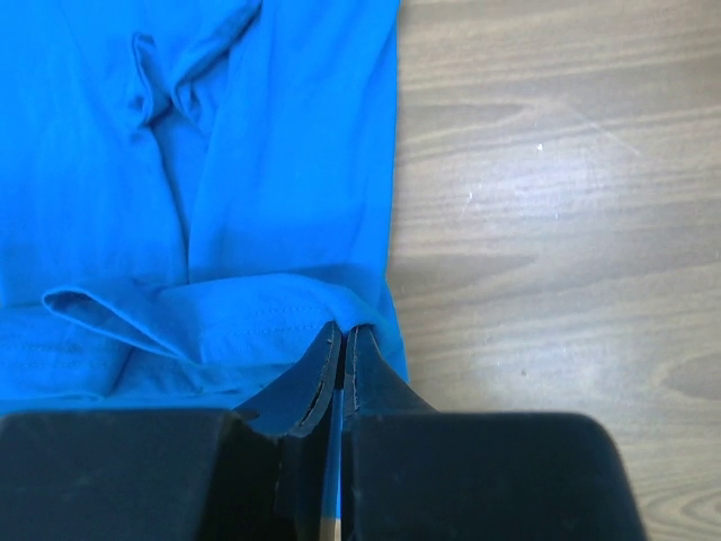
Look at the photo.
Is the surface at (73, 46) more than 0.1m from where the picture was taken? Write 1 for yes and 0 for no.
1

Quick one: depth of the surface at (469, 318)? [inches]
8.8in

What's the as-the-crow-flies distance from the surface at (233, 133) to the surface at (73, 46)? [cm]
9.4cm

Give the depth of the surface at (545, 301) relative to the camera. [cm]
21.9cm

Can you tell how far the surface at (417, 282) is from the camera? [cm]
22.4cm

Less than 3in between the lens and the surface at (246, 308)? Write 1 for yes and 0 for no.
0

